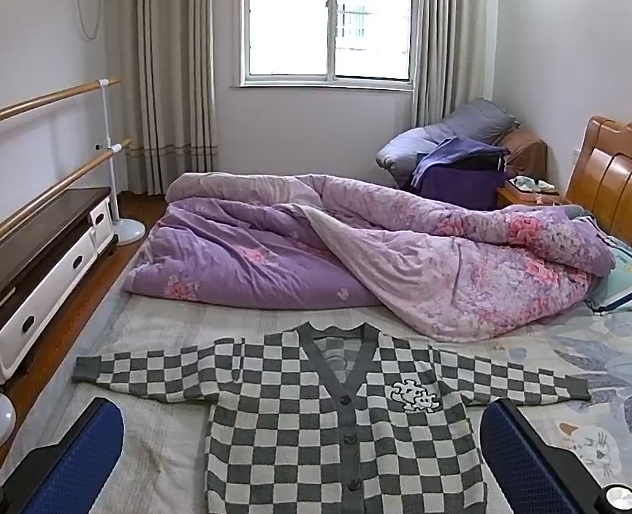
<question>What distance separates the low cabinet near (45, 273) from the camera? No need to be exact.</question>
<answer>1.9 metres, roughly.</answer>
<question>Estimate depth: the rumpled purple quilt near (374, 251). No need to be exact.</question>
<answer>Roughly 1.4 metres.</answer>
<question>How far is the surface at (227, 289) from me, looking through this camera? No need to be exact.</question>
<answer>The camera is 1.3 metres from the surface at (227, 289).</answer>
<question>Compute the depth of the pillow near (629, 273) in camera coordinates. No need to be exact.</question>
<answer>I'd estimate 1.4 metres.</answer>
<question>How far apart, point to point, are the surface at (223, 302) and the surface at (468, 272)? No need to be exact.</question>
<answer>Best guess: 0.8 metres.</answer>
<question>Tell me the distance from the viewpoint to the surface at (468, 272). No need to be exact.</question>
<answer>Depth: 1.3 metres.</answer>
